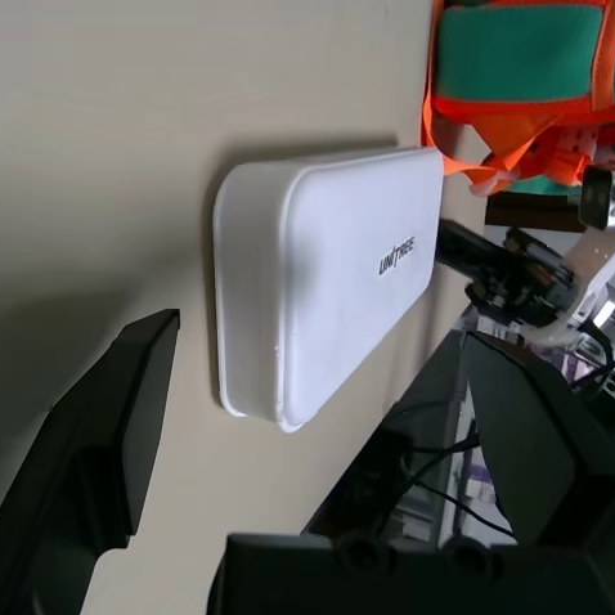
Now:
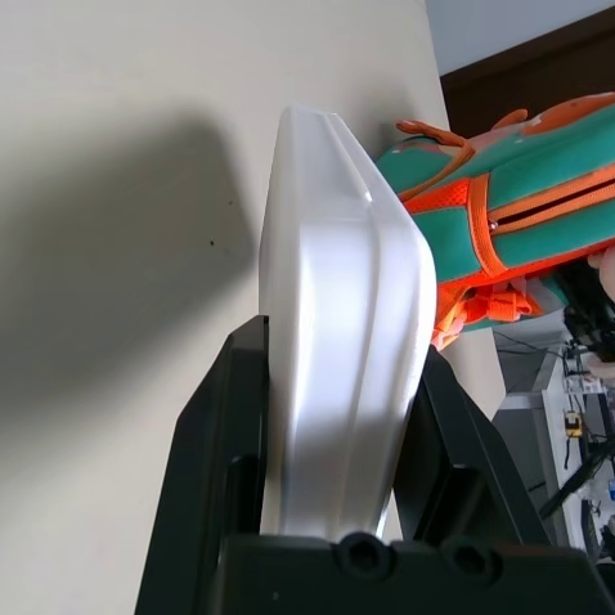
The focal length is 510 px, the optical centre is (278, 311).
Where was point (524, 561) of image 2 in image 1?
on the gripper
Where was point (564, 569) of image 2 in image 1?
on the gripper
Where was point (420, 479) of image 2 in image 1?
on the gripper
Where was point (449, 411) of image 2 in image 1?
on the gripper
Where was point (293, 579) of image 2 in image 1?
on the gripper
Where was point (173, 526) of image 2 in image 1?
on the gripper
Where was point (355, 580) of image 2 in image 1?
on the gripper
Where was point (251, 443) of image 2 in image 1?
on the gripper
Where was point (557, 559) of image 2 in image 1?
on the gripper
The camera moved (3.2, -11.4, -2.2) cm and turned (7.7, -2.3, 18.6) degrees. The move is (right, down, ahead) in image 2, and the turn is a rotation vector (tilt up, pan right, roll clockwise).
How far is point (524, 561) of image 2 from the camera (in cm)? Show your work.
Match in image 1: it moves with the camera, so can't triangulate
Estimated depth ≈ 6.1 cm
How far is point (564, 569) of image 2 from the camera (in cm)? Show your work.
Match in image 1: it moves with the camera, so can't triangulate
Estimated depth ≈ 6.0 cm
